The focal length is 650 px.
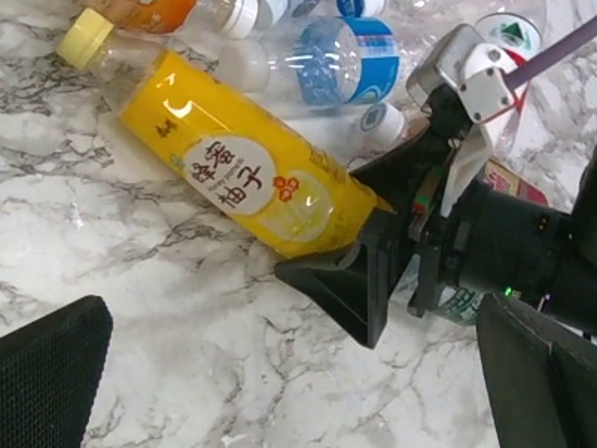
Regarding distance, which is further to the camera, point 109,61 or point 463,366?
point 463,366

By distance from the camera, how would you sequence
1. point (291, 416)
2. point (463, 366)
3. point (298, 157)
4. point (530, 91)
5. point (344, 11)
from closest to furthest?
point (298, 157)
point (291, 416)
point (344, 11)
point (463, 366)
point (530, 91)

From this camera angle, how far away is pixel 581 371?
9.4 centimetres

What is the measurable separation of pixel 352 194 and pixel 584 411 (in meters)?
0.296

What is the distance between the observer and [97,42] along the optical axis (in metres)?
0.342

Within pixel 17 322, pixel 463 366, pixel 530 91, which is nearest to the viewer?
pixel 17 322

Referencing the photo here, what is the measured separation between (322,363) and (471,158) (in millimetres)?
210

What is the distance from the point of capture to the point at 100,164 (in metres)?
0.368

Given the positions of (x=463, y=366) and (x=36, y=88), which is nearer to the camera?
(x=36, y=88)

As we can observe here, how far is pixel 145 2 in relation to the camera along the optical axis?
0.341m

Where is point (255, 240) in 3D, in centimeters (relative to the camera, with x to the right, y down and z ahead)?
(-2.8, 1.1, 42.7)

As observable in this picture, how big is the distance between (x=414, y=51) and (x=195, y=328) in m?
0.310

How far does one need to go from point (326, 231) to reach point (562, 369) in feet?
0.926

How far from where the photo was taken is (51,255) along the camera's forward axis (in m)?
0.345

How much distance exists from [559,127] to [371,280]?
461 millimetres

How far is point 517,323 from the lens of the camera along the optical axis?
0.122 m

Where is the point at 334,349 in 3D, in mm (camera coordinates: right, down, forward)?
(26, 89, 458)

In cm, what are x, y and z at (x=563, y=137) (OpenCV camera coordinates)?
(29.0, -9.4, 69.5)

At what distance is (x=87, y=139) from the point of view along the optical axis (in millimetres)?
365

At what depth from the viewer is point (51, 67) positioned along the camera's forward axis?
0.357 metres

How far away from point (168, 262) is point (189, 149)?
2.97 inches

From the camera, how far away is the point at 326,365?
17.80 inches
